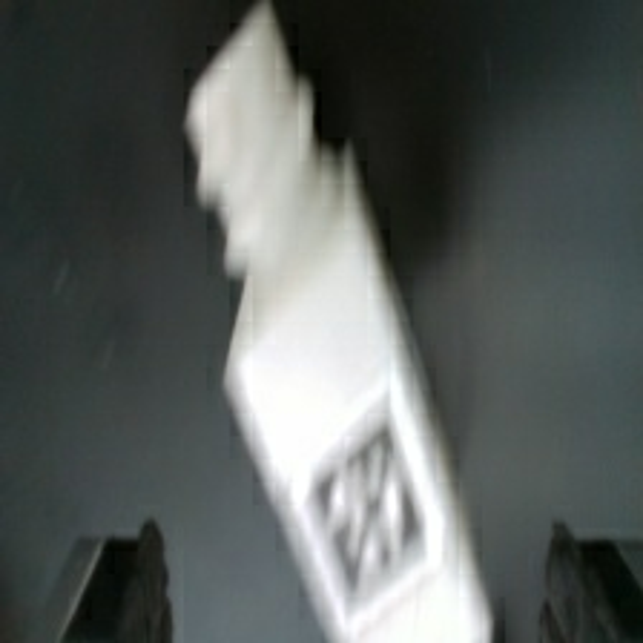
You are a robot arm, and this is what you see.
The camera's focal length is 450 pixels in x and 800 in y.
**Any idea how far the spot at pixel 377,190 is from the spot at pixel 440,205 (cm)?**
Estimated: 1.6 cm.

**the depth at the spot at pixel 190,265 (cm)?**
Roughly 11.8 cm.

**Depth to the spot at pixel 495,538, please. [cm]**
Looks like 13.9 cm.

**which one closer to camera, the spot at pixel 170,429 or the spot at pixel 388,500?**
The spot at pixel 388,500 is closer to the camera.

**How far into the scene is the spot at pixel 377,190, counting from the camera (cm)?**
Looks like 11.5 cm.

